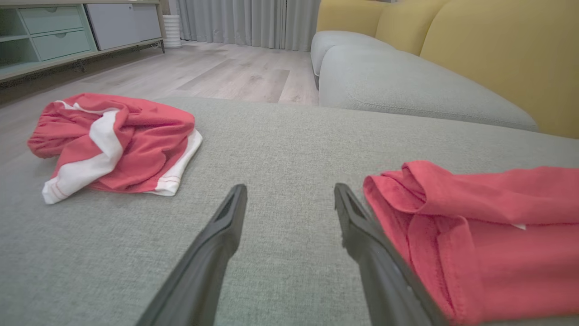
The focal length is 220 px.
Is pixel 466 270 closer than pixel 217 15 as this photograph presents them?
Yes

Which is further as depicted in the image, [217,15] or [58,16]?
[217,15]

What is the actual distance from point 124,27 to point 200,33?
1.66 meters

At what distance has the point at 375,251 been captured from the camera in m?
0.07

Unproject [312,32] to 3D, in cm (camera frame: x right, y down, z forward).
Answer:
(32.7, -199.9, 310.8)

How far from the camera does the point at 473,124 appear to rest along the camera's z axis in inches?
14.45

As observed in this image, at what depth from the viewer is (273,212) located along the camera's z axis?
0.581ft

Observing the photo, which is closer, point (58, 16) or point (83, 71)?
point (58, 16)

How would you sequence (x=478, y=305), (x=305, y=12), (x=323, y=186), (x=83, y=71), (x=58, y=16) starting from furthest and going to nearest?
(x=305, y=12) → (x=83, y=71) → (x=58, y=16) → (x=323, y=186) → (x=478, y=305)

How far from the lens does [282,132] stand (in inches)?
11.21

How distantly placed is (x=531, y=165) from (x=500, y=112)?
1.396 feet

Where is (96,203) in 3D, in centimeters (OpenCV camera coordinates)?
(-15.9, 2.5, 17.6)

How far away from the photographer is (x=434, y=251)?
147 millimetres

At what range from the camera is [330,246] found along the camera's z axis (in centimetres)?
15.6

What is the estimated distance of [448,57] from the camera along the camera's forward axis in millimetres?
1088

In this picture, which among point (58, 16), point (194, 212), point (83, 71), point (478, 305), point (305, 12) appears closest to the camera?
point (478, 305)

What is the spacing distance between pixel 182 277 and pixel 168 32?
335.1cm

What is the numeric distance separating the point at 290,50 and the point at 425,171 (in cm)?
361.9

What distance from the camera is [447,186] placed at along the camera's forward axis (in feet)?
0.51

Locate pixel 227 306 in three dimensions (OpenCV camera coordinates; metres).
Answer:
(-0.036, 0.077, 0.126)

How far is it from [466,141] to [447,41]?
46.87 inches

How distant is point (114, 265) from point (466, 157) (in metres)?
0.35

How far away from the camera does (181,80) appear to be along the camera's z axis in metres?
1.67
